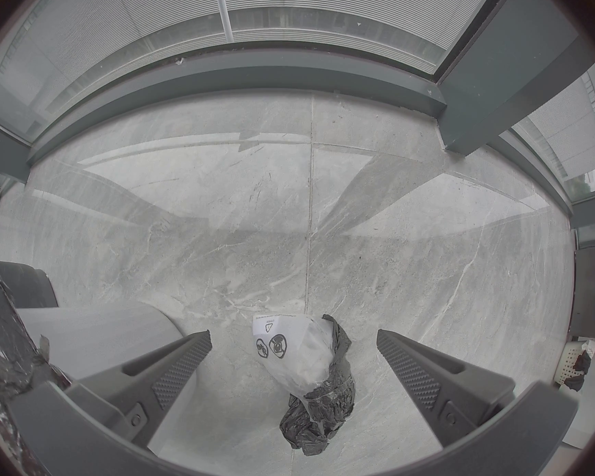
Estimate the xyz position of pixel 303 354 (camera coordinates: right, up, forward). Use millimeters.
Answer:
(6, -103, 140)

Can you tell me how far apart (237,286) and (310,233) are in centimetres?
11.6

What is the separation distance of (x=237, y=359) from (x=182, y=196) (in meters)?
0.24

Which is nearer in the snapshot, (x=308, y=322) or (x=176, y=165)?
(x=308, y=322)

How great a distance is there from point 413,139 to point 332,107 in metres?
0.16

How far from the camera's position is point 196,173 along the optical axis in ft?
0.77

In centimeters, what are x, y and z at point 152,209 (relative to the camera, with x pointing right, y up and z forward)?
(-22.1, 4.6, 22.2)

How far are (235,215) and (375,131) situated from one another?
0.26m

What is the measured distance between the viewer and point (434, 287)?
23.0 centimetres

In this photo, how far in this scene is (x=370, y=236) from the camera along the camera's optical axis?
23.6 centimetres

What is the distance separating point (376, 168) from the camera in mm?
251

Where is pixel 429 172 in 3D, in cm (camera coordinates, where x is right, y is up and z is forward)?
(23.0, 11.6, 25.9)

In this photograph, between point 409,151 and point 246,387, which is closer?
point 246,387

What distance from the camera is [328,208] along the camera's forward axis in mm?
238

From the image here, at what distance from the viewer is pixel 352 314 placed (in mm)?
219

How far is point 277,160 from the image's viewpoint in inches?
9.58

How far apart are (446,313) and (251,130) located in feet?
1.41

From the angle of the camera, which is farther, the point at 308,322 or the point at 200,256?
the point at 200,256

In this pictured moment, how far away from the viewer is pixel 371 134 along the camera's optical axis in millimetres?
261

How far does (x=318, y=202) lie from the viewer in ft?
0.78

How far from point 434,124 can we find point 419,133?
0.217 ft
